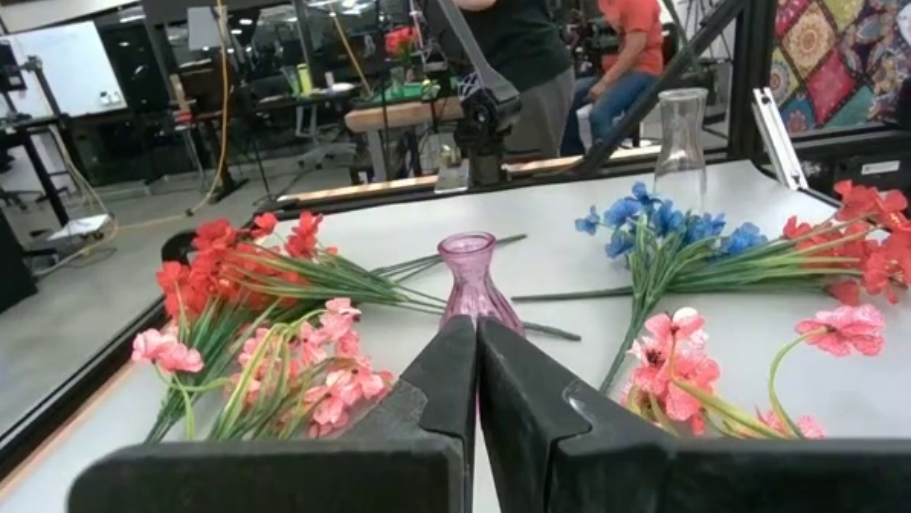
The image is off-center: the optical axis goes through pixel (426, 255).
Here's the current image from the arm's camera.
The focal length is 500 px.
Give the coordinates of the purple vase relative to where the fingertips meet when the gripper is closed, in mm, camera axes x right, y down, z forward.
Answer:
(22, 11, 210)
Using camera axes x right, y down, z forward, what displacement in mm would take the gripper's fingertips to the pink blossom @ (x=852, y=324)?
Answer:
(217, 18, 152)
